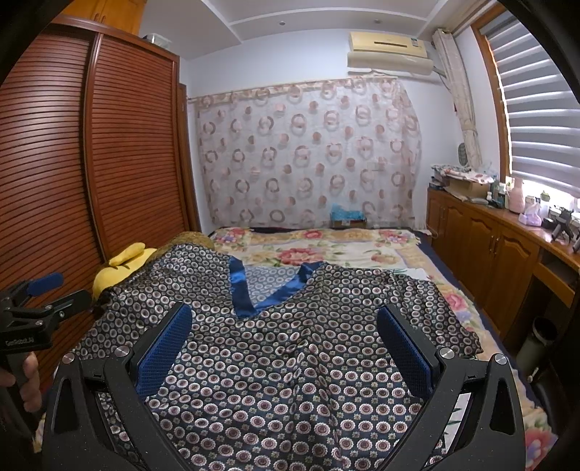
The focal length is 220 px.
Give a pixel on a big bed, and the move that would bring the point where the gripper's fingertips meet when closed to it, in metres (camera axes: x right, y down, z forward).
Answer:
(366,254), offset (0.442, 0.040, 1.030)

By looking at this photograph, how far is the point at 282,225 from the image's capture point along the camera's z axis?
2.25 metres

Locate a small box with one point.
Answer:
[349,222]

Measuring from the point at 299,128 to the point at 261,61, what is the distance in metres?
0.86

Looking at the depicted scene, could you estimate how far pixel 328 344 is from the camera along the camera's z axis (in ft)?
0.94

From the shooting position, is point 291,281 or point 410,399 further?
point 291,281

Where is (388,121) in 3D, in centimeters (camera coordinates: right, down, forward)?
(96.0, -109.8, 170.7)

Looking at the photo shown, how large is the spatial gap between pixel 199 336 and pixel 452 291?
0.93 meters

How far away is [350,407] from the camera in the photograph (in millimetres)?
186

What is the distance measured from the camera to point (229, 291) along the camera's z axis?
0.44m

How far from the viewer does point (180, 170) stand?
1.28 meters

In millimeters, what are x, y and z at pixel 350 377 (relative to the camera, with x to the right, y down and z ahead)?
(79, 168, 226)

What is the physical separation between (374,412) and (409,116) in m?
2.28

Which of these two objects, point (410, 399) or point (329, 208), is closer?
point (410, 399)

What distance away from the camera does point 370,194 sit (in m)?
1.98

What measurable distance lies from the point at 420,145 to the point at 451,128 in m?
0.46

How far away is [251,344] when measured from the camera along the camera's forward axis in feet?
0.98

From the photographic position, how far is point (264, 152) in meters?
2.04

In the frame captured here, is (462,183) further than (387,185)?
No
